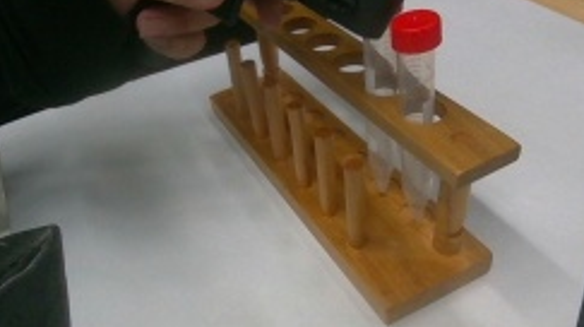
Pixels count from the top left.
the red cap @ (416, 22) how wide
Answer: 0.8 inches
Is the wooden rack or is the red cap @ (416, 22) the farther one from the camera?
Answer: the wooden rack
